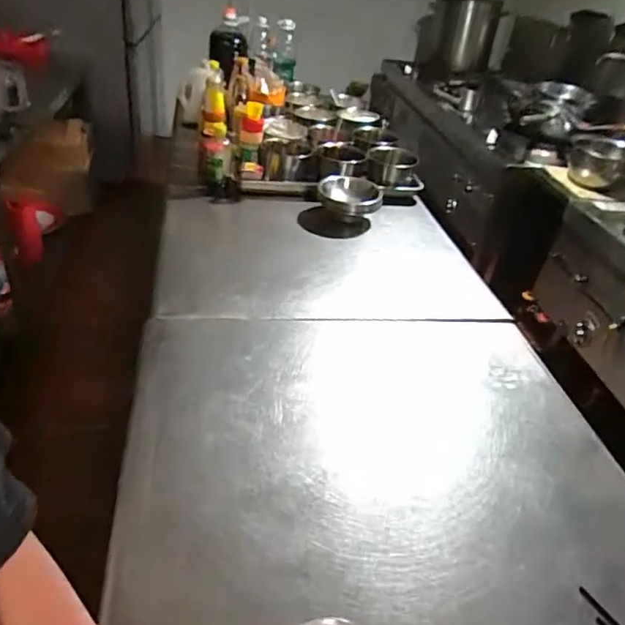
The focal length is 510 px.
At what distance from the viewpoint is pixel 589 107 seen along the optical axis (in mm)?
2419

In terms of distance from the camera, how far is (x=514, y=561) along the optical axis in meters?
0.67

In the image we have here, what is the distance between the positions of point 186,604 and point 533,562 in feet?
1.47

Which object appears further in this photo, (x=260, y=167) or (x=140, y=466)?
(x=260, y=167)

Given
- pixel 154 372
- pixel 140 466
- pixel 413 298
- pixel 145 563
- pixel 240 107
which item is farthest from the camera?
pixel 240 107

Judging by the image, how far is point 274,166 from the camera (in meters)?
1.52

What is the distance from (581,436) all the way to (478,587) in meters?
0.37

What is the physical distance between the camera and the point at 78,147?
2500mm

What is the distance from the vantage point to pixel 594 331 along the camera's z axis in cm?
167.6

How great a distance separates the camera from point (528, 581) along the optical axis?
645 millimetres

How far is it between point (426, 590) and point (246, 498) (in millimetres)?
255

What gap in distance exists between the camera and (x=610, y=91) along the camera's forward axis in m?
2.42

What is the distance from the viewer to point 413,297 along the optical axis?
45.21 inches

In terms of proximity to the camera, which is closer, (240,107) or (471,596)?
(471,596)

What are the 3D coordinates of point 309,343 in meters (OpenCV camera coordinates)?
(-0.005, 0.058, 0.949)

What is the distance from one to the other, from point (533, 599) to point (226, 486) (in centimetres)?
41.7

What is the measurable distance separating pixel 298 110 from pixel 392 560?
1688mm

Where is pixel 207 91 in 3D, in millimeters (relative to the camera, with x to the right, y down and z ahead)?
(-321, -672, 1553)

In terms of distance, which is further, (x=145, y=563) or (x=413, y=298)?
(x=413, y=298)

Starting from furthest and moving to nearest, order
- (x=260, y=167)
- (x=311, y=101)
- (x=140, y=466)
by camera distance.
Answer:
(x=311, y=101) > (x=260, y=167) > (x=140, y=466)

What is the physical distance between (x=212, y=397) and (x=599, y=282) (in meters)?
1.42

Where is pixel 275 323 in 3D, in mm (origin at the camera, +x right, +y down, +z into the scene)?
(-74, 23, 1004)

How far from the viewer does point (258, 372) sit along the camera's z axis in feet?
2.90
